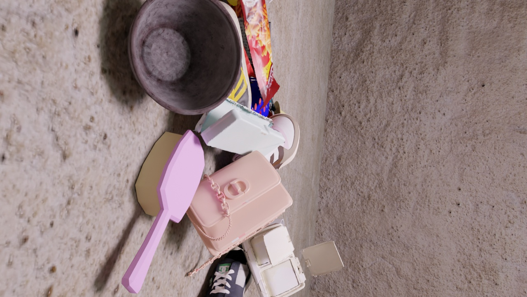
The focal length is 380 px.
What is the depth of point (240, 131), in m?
0.582
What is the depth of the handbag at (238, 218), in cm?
65.4
